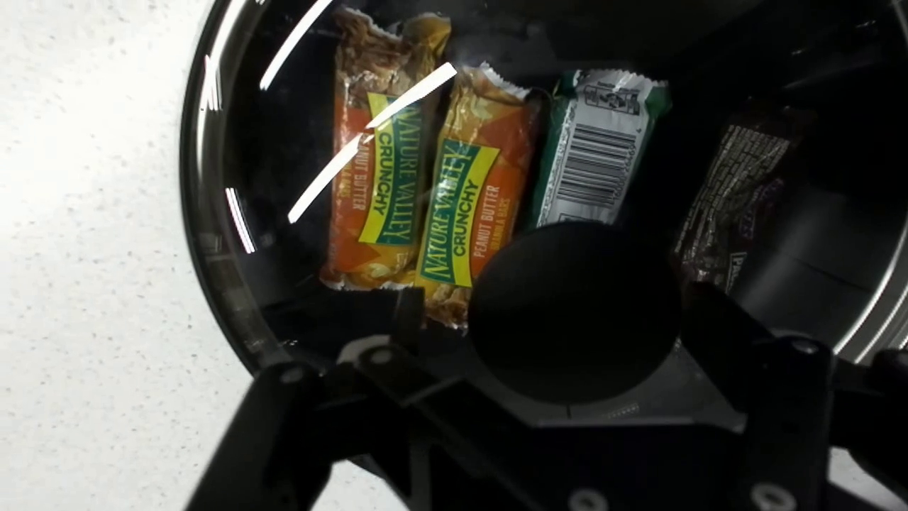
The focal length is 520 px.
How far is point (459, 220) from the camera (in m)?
0.22
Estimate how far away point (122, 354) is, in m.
0.31
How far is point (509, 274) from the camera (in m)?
0.14
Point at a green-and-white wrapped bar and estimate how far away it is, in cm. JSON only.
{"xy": [598, 152], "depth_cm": 20.2}
